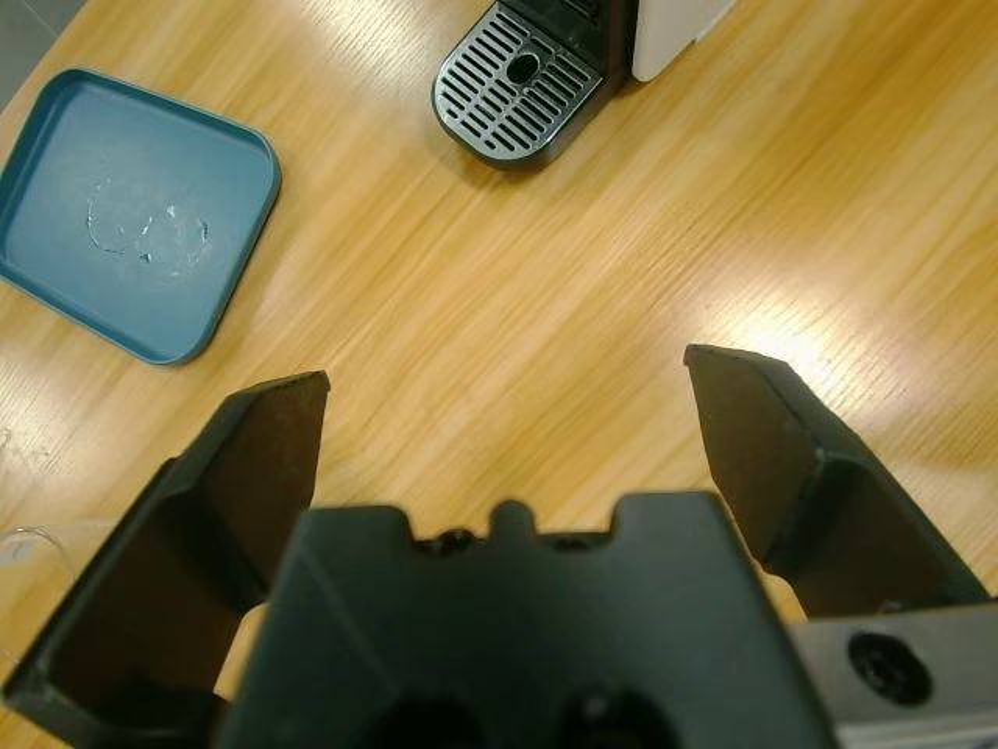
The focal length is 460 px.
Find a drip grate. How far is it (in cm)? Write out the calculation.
Pixel: (518, 88)
Edge pixels: (464, 141), (550, 39)
Size in the image = √((550 - 464)² + (141 - 39)²) = 133 px
Actual size ≈ 7.4 cm
Depth = focal length · actual size / size in the image = 460 · 7.4 / 133 = 25.6 cm
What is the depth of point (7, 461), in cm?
33.5
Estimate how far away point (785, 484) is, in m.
0.08
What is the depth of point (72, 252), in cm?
33.3
